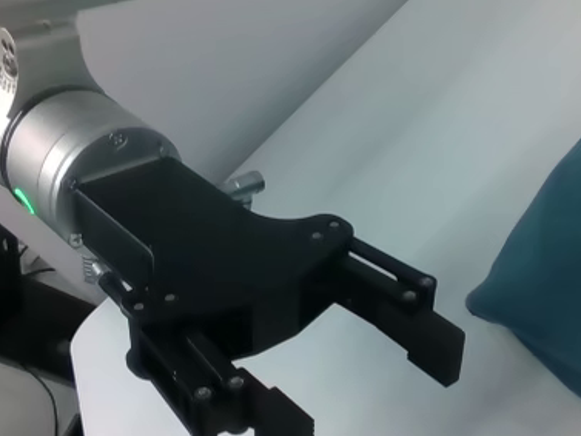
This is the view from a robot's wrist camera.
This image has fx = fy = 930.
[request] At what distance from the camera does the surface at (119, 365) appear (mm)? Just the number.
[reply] 682
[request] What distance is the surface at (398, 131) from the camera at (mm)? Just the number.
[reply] 635
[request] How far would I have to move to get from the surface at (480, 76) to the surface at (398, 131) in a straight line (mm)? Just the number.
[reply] 66
